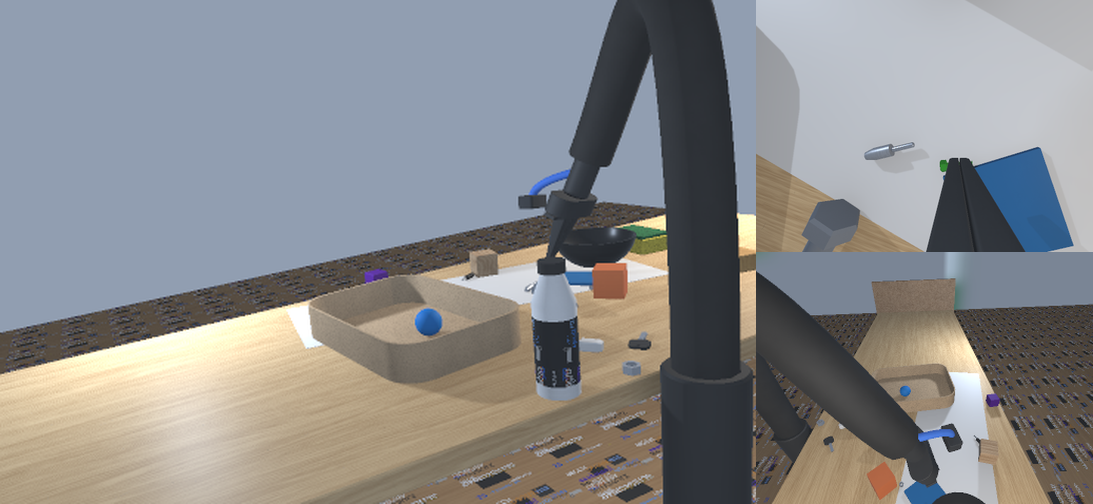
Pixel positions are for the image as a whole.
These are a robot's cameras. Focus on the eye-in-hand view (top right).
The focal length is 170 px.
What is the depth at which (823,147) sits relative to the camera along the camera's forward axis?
15.2 centimetres

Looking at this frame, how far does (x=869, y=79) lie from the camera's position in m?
0.140

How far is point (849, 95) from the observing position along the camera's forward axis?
0.145 metres

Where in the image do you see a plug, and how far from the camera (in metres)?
(886, 151), 0.129 metres

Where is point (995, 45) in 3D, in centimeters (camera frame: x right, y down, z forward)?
(5.2, -5.8, 11.6)

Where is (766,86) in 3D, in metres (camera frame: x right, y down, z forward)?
(-0.133, -0.034, 0.162)

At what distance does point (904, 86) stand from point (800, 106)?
0.091m

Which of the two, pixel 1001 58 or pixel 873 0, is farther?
pixel 873 0

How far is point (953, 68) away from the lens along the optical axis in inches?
4.89

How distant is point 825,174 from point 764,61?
0.358ft

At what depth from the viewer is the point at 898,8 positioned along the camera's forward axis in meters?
0.132

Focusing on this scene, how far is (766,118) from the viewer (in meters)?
0.164

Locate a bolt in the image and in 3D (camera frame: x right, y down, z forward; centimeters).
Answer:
(825,234), at (-6.3, 7.1, 11.7)

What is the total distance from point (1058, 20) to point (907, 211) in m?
0.179

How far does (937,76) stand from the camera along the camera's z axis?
12.7 cm

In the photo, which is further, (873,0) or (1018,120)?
(873,0)

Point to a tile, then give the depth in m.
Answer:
[1027,200], 0.111 m

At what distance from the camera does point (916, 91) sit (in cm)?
13.1

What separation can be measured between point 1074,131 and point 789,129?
0.737ft
